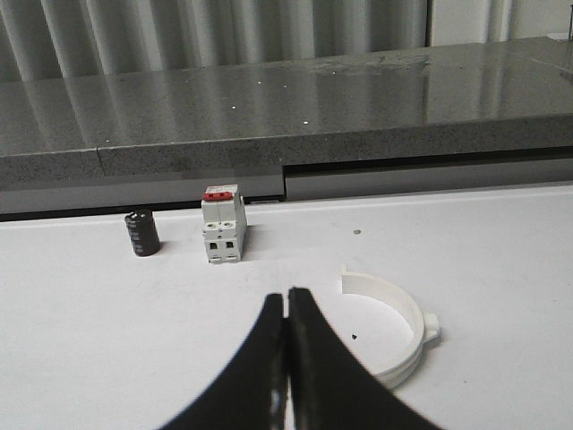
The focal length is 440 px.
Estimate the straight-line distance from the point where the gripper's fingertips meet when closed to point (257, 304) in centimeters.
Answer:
30.3

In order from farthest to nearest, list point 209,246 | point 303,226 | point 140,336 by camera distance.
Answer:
point 303,226 > point 209,246 > point 140,336

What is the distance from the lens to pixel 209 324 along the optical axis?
39.3 cm

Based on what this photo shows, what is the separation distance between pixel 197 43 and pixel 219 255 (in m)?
0.747

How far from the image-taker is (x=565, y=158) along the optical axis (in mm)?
562

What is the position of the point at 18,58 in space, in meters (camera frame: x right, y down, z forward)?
(-0.645, -0.354, 1.081)

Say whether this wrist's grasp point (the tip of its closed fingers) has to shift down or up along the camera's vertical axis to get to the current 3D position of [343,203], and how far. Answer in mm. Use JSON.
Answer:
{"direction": "up", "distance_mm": 33}

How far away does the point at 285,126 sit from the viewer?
0.578m

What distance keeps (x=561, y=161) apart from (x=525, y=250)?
0.612 ft

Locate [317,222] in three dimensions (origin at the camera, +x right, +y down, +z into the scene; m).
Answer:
(0.041, 0.022, 0.540)

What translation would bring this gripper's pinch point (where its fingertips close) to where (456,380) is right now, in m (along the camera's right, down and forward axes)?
(0.120, 0.093, 0.200)

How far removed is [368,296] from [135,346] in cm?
20.9

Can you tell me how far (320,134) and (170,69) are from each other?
0.680m

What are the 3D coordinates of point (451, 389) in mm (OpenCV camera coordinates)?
(118, 129, 311)

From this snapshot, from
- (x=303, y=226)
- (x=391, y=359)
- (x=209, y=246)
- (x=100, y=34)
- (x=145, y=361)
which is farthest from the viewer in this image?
(x=100, y=34)

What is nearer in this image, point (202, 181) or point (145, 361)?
point (145, 361)

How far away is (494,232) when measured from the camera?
0.484 m

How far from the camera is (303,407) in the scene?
7.7 centimetres

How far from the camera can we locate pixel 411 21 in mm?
1029

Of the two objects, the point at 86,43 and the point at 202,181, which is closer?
the point at 202,181

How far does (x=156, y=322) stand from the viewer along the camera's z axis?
1.321ft

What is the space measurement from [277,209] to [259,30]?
61.6 centimetres

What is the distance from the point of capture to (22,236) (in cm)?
57.7

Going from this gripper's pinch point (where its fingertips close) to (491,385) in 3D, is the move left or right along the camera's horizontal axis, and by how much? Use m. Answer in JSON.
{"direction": "right", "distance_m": 0.142}

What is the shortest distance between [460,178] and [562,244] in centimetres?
15.4

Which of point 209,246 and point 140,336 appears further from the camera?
point 209,246

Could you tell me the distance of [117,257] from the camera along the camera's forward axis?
0.510 meters
